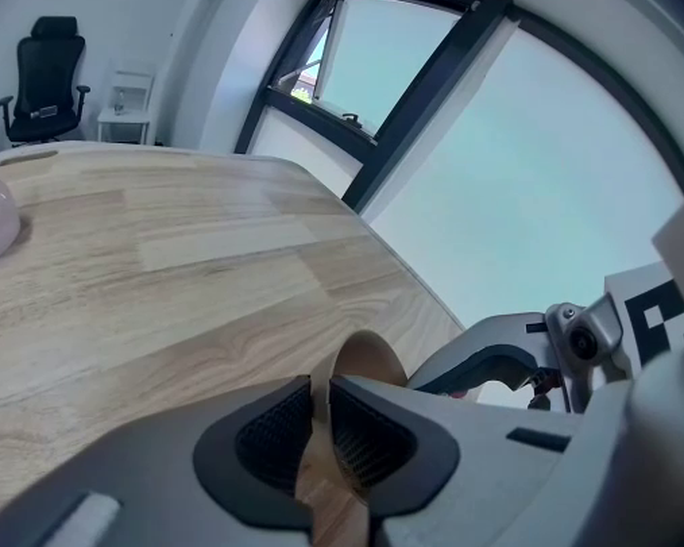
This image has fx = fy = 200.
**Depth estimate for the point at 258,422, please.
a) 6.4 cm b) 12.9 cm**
a

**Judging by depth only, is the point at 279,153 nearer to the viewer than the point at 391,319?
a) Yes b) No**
b

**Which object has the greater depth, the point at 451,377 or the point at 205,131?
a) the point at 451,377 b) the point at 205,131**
b

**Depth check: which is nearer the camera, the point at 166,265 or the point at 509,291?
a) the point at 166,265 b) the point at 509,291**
a

